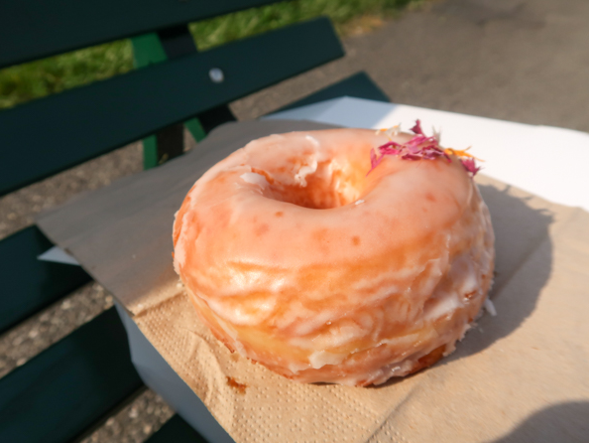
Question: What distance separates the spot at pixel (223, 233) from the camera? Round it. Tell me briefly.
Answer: The spot at pixel (223, 233) sits about 14 centimeters away.

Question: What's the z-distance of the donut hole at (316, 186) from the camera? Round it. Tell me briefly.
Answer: The donut hole at (316, 186) sits about 17 centimeters away.

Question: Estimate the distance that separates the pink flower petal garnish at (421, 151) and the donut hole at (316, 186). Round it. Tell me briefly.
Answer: Around 4 centimeters.

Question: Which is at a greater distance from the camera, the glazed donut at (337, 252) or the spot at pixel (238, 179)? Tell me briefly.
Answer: It would be the spot at pixel (238, 179).

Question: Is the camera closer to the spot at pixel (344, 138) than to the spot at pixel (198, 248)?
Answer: nope

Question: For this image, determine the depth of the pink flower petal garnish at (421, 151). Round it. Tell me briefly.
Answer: Maybe 16 centimeters.

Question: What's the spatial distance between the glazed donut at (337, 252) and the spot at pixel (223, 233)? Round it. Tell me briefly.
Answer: About 3 centimeters.

